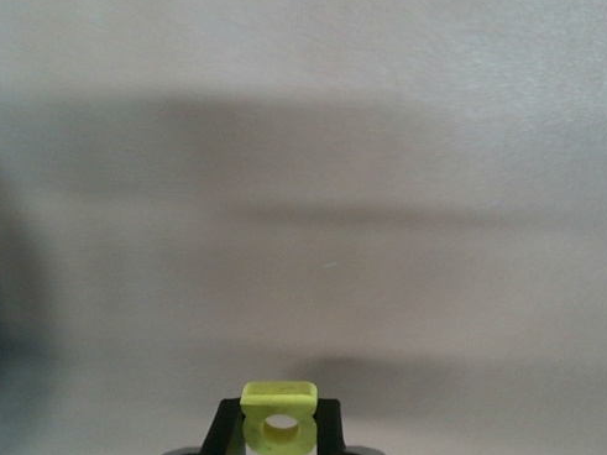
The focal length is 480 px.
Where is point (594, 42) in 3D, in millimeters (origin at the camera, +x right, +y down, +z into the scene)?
(85, -54, 139)

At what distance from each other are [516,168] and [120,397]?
170mm

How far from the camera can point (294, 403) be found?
143mm

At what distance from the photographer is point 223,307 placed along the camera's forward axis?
6.89 inches

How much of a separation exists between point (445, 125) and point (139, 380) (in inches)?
5.82

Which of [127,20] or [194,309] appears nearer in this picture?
[127,20]

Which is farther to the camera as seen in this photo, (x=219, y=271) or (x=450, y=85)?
(x=219, y=271)

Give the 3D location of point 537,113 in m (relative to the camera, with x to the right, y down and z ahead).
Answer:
(0.072, -0.035, 0.146)

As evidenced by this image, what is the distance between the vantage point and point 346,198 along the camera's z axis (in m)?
0.159

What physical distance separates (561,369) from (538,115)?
0.295 feet

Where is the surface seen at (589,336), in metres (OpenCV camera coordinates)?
(0.100, 0.038, 0.163)

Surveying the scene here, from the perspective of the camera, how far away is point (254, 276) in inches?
6.71

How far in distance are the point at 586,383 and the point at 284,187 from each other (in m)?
0.129

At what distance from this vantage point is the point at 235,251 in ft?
0.554

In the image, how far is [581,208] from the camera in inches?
5.99

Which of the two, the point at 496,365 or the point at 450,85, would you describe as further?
the point at 496,365

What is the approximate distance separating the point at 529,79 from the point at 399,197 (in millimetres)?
52

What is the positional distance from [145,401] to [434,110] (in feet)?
0.505

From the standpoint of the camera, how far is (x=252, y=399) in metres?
0.146

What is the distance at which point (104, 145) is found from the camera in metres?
0.164

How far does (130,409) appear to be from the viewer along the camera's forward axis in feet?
0.629
